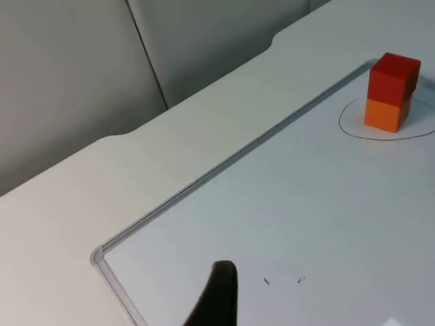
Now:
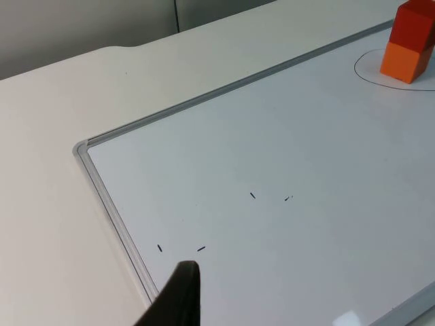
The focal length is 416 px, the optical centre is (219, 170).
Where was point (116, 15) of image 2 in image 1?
[106, 105]
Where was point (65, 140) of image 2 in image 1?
[81, 248]
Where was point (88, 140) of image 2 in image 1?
[103, 246]
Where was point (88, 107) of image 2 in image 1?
[96, 208]
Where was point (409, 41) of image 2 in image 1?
[386, 97]
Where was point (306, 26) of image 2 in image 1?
[286, 83]
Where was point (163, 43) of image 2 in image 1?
[155, 125]
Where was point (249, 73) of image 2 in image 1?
[240, 145]
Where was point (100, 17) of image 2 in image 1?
[91, 111]
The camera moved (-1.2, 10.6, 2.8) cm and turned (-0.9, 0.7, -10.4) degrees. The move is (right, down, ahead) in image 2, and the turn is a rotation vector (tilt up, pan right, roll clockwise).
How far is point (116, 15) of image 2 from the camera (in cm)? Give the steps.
Same point in image 1: (106, 105)
Lens distortion: small
Corrected for the turn = (106, 105) rotated by (0.9, -0.7, 10.4) degrees = (114, 78)
Parallax in y = 78 - 15 = 63 px
Pixels from centre = 78 - 170 = -92 px
Depth = (focal length · move down - pixels from centre · move ahead) / parallax = (416 · 10.6 - (-92) · 2.8) / 63 = (4409.6 - (-257.6)) / 63 = 4667.2 / 63 = 74.1 cm
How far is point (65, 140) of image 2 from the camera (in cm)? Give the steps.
Same point in image 1: (81, 248)
Lens distortion: small
Corrected for the turn = (81, 248) rotated by (0.9, -0.7, 10.4) degrees = (64, 215)
Parallax in y = 215 - 140 = 75 px
Pixels from centre = 215 - 170 = 45 px
Depth = (focal length · move down - pixels from centre · move ahead) / parallax = (416 · 10.6 - 45 · 2.8) / 75 = (4409.6 - 126) / 75 = 4283.6 / 75 = 57.1 cm
